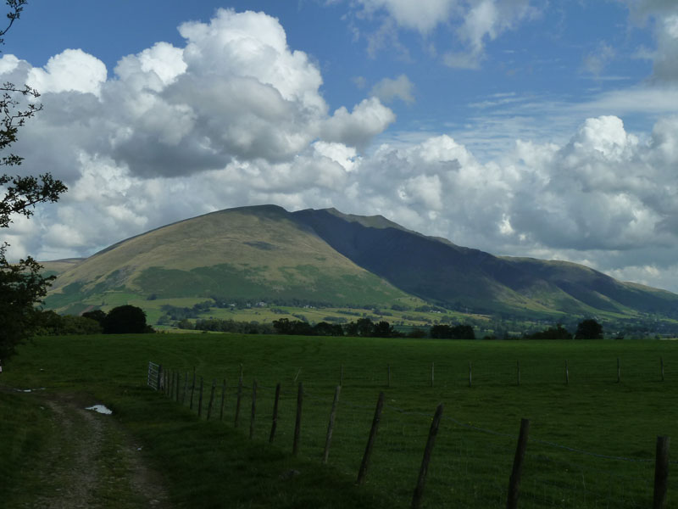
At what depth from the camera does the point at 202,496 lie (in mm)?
16875

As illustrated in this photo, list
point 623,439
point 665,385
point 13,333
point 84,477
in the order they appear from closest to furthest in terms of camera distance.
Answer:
point 84,477 < point 623,439 < point 13,333 < point 665,385

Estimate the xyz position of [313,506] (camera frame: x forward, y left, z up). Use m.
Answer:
(14.71, 0.67, -6.53)

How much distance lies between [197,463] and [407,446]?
10.3m

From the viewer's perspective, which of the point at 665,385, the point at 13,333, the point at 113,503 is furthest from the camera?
the point at 665,385

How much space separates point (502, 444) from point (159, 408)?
23.1 metres

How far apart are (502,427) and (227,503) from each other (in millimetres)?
21955

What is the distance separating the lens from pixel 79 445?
26.1 m

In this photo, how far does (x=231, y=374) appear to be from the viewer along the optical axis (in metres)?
72.1

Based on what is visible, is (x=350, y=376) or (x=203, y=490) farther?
(x=350, y=376)

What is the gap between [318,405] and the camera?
4600cm

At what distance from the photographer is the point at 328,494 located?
15430 millimetres

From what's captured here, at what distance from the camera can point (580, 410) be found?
4231 centimetres

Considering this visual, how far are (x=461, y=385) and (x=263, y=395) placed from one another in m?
22.8

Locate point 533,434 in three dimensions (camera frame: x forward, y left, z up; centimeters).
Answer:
(3117, -1067, -988)

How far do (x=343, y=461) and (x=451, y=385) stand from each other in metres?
42.8

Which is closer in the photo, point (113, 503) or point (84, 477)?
point (113, 503)

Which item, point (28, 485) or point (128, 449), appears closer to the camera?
point (28, 485)

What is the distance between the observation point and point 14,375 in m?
68.2

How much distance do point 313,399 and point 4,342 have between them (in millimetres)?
24105

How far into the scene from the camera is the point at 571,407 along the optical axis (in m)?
43.8

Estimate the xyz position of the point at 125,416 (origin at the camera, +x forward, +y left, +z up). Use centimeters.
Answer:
(3819, 1439, -1091)

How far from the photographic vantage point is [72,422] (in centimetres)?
3431
